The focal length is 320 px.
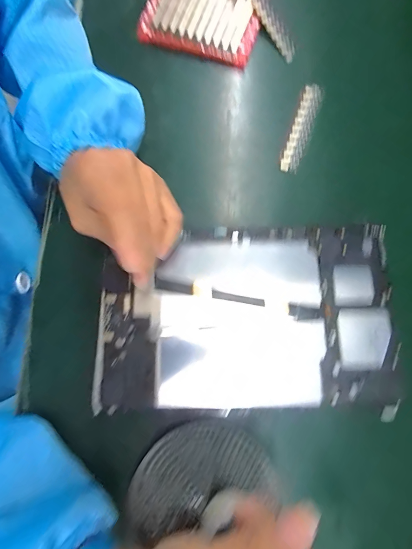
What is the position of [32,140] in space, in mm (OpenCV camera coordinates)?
(-137, -106, 255)

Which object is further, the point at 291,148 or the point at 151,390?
the point at 291,148

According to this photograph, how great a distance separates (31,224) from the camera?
0.32 metres

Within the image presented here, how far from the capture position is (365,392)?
0.26 meters

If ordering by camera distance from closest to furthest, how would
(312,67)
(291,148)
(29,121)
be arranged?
(29,121)
(291,148)
(312,67)

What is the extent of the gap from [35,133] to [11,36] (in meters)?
0.09

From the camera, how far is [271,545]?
5.45 inches

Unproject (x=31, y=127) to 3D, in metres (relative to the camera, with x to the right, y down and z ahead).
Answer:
(-0.136, -0.114, 0.251)

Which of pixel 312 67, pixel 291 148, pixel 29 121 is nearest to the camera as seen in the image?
pixel 29 121

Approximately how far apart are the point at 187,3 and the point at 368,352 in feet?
1.31

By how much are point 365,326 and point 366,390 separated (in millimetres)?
50

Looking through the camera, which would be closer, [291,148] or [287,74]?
[291,148]

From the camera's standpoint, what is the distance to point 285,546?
0.14m

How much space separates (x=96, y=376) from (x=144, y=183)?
15.6cm

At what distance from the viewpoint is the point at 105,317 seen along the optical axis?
10.60 inches

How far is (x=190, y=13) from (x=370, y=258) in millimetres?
321

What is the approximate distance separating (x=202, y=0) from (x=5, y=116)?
0.25 m

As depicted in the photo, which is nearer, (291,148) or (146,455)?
(146,455)

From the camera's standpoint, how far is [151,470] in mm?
259

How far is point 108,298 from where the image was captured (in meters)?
0.27

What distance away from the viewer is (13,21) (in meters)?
0.26

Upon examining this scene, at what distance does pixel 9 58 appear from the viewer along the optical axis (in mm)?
267

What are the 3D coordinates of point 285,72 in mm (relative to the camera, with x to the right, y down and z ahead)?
(158, -402, 641)
